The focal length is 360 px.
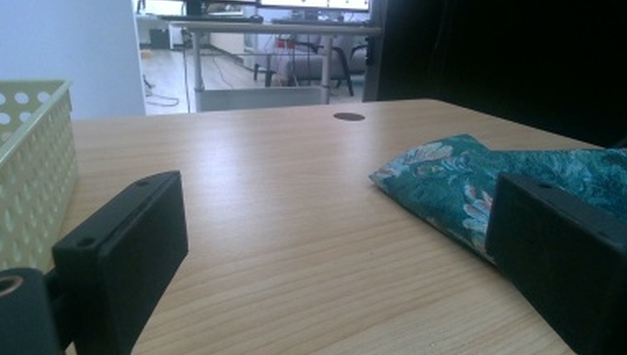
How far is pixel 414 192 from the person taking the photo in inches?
10.76

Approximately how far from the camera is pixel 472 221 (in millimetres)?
230

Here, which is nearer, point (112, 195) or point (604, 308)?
point (604, 308)

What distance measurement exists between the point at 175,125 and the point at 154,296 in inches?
16.69

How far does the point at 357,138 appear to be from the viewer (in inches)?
17.84

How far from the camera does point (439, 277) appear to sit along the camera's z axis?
0.209 m

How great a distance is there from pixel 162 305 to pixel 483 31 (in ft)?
3.335

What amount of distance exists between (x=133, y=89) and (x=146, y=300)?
5.362 ft

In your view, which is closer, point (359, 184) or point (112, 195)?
point (112, 195)

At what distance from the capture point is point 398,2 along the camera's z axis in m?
1.181

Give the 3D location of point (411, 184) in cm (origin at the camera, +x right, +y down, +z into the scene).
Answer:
(7.7, 0.5, 28.1)

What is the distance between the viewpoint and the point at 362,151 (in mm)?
406

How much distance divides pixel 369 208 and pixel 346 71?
113.79 inches

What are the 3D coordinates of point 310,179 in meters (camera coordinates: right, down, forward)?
(-0.003, 0.001, 0.329)

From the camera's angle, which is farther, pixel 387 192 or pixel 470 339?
pixel 387 192

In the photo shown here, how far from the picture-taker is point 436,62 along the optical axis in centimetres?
107.4

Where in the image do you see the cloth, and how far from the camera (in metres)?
[482, 179], 0.260 metres

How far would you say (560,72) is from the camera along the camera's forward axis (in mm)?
775
